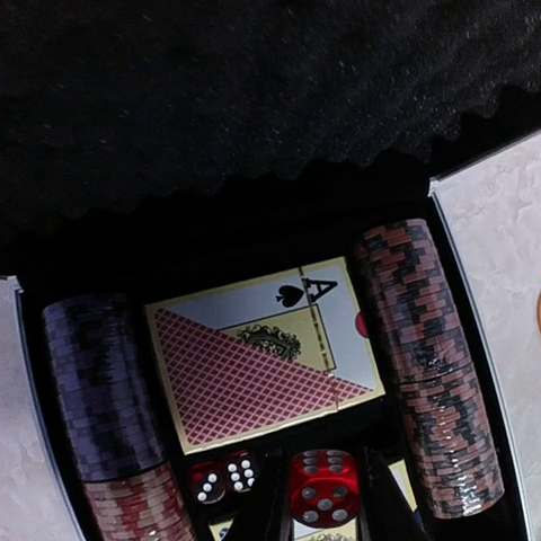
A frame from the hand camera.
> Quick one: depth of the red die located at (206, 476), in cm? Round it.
Approximately 15 centimetres.
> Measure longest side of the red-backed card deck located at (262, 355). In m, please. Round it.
Approximately 0.09 metres.
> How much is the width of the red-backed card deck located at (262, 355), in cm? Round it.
Approximately 6 centimetres.
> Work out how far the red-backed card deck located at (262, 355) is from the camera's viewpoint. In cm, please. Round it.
Approximately 16 centimetres.
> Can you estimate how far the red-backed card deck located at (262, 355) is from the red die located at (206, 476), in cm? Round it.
Approximately 6 centimetres.
